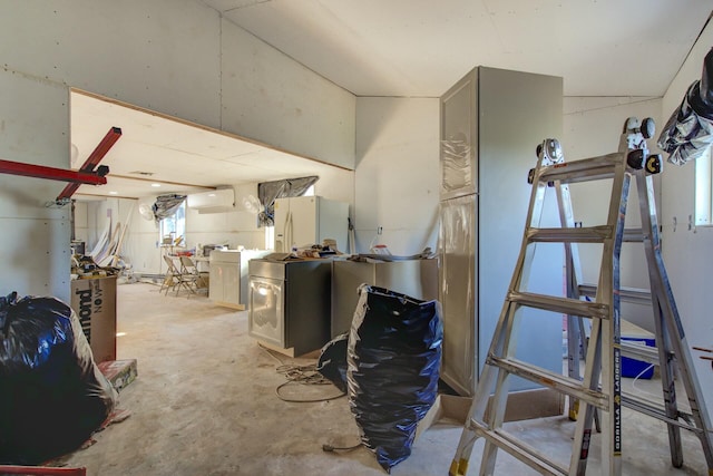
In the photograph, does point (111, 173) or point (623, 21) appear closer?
point (623, 21)

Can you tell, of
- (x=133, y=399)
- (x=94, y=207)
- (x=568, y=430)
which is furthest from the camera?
(x=94, y=207)

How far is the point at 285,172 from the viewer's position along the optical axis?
5516 millimetres

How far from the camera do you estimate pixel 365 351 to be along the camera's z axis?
1.66 metres

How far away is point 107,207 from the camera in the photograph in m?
9.65

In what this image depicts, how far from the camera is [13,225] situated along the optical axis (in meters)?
1.88

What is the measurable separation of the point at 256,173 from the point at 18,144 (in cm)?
385

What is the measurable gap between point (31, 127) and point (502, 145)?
106 inches

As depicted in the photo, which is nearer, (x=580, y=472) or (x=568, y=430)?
(x=580, y=472)

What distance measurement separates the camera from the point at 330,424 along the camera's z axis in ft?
6.66

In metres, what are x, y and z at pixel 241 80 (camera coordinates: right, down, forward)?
(-1.04, -1.42, 3.07)

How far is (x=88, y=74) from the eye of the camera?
2104 millimetres

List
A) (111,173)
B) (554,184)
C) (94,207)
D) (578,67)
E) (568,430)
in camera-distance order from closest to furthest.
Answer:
(554,184), (568,430), (578,67), (111,173), (94,207)

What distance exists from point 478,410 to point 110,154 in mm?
5113

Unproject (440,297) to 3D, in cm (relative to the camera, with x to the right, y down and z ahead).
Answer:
(58, 41, 237)

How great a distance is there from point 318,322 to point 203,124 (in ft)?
6.57

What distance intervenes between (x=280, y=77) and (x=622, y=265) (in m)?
3.93

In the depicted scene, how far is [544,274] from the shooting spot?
6.78ft

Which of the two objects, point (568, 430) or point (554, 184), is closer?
point (554, 184)

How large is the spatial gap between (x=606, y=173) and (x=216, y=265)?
5353 mm

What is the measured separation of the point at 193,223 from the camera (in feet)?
25.4

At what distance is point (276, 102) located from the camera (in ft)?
11.4

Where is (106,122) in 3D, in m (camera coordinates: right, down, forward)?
(-2.35, -1.09, 3.20)
